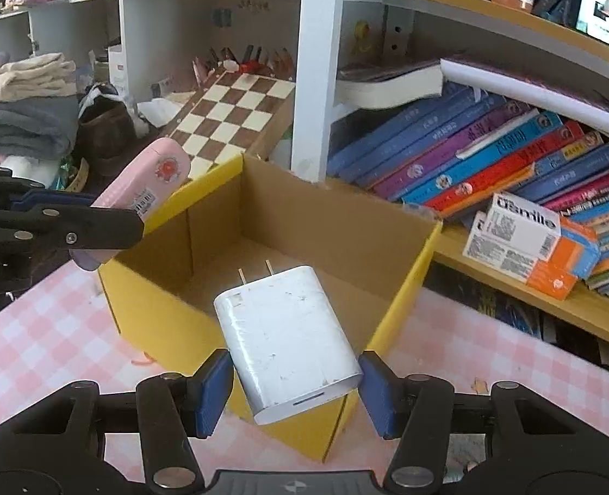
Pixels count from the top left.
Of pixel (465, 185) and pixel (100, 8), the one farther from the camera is pixel (100, 8).
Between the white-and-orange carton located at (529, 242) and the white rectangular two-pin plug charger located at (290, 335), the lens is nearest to the white rectangular two-pin plug charger.
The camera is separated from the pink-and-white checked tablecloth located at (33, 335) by 36.3 cm.
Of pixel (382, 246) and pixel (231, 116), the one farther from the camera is pixel (231, 116).
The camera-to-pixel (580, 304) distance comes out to 41.6 cm.
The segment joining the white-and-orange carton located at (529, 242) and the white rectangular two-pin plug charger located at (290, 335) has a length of 37.8 cm.
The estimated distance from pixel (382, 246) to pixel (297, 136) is 16.2 cm.
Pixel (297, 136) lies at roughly 46.4 cm from the camera.
